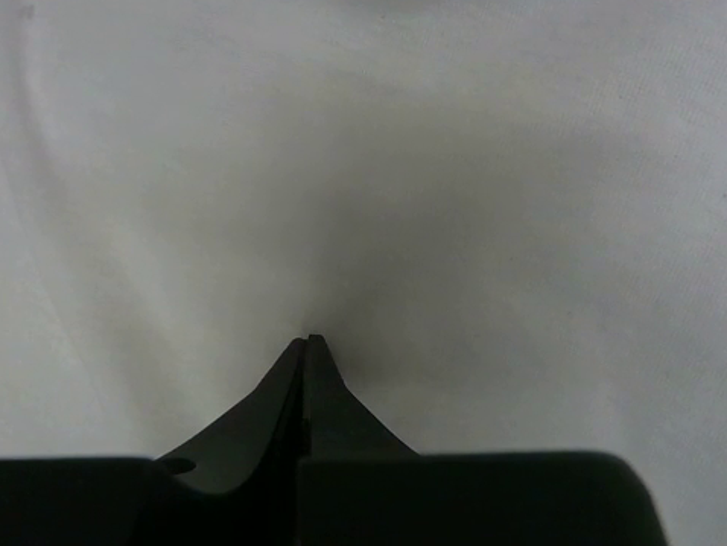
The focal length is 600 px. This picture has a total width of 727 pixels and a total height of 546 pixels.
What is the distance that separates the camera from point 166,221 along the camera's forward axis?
15.8 centimetres

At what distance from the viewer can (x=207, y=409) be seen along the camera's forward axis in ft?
0.540

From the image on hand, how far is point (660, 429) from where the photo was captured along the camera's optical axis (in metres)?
0.128

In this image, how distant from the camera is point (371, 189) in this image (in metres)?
0.139

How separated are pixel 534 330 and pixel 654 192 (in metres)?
0.037

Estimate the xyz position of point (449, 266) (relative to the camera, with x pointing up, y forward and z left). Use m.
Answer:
(0.001, 0.136, -0.019)

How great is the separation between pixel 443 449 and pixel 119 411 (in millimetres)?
97

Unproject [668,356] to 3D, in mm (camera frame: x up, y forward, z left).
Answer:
(-17, 125, -62)

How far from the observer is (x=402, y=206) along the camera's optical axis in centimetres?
13.7

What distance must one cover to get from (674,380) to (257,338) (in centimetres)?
9.6

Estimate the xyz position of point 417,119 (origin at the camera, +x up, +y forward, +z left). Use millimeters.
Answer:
(34, 133, -12)

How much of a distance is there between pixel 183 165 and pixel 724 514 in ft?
0.483

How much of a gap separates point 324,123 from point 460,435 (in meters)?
0.080

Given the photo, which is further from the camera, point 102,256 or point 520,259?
point 102,256

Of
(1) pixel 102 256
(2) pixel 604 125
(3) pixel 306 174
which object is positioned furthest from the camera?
(1) pixel 102 256

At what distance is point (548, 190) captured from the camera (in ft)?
0.417

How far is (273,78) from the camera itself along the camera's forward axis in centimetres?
14.2

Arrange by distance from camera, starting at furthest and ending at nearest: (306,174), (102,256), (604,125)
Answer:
(102,256) → (306,174) → (604,125)

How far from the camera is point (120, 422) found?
176 mm

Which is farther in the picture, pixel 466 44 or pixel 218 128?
pixel 218 128

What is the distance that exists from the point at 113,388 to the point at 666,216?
152 millimetres

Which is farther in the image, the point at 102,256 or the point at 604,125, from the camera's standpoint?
the point at 102,256

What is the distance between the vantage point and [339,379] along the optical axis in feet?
0.375
